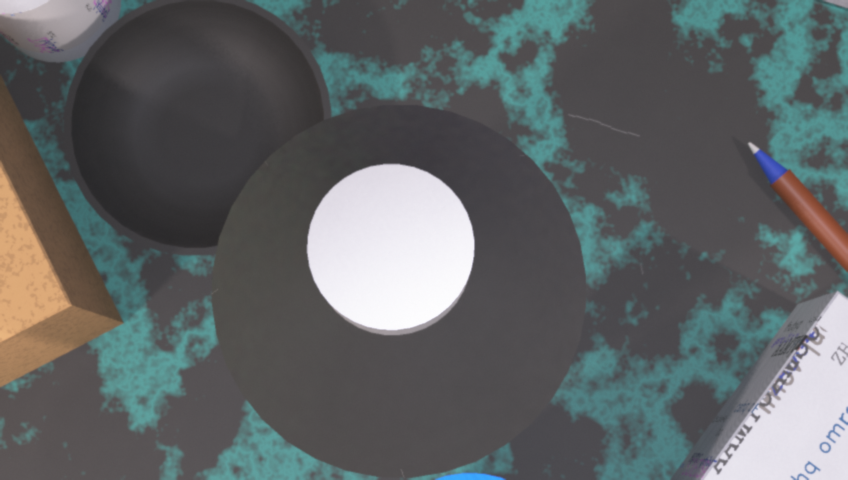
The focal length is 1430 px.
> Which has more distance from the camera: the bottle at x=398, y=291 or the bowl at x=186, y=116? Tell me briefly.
Probably the bowl.
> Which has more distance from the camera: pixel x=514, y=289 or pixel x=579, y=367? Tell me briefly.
Probably pixel x=579, y=367.
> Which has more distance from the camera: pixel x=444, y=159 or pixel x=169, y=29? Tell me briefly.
Probably pixel x=169, y=29.
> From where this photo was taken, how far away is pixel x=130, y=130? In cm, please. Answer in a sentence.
I'd estimate 57.2 cm.
